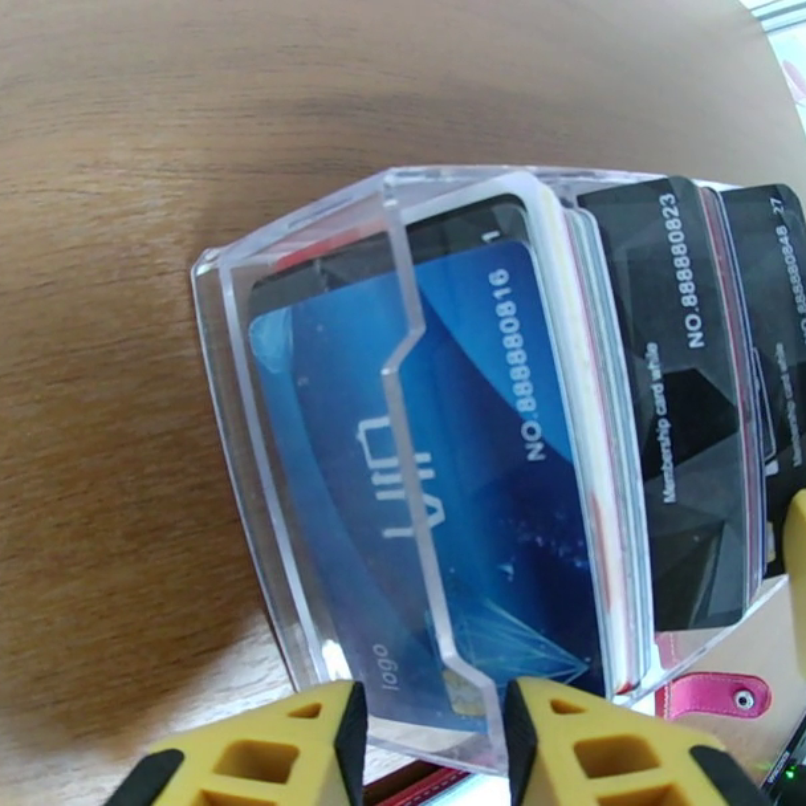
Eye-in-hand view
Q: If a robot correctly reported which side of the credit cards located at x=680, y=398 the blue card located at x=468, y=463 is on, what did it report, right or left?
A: left
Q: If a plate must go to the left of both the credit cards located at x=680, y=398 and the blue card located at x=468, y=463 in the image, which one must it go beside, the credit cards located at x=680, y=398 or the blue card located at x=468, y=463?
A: the blue card
